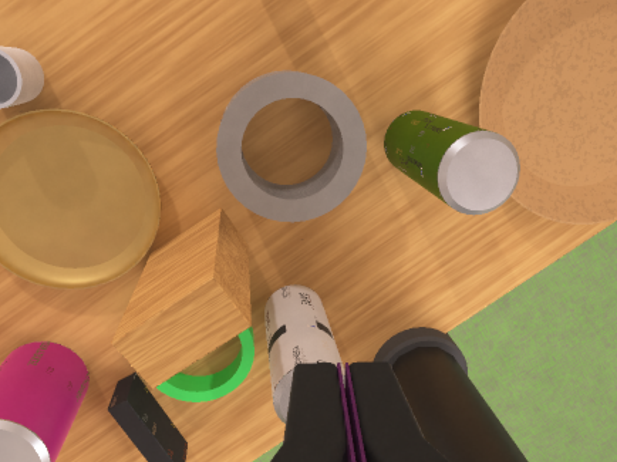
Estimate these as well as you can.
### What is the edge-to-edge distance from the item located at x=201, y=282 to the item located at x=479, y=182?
Roughly 14.0 centimetres

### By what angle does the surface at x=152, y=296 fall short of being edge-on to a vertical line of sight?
Roughly 0°

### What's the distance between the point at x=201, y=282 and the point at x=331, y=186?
Roughly 13.6 centimetres

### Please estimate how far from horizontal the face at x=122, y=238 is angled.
Roughly 0°

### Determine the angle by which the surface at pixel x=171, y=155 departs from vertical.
Roughly 90°

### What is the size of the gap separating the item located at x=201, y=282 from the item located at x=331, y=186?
Roughly 2.3 centimetres

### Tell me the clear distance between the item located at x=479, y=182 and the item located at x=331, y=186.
Roughly 2.5 centimetres

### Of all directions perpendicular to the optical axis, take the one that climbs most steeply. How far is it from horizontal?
Roughly 20°

